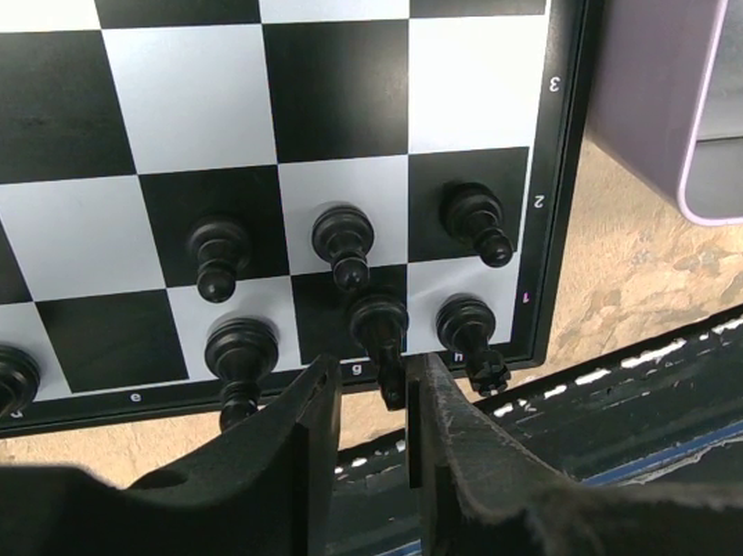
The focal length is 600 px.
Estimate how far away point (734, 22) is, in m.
0.16
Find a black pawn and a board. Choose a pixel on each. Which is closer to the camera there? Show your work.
Black pawn: at (471, 208), depth ≈ 15.1 cm
Board: at (92, 83), depth ≈ 12.3 cm
Comparison: 12.3 < 15.1
Closer to the camera: board
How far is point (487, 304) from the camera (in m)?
0.17
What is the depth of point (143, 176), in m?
0.14
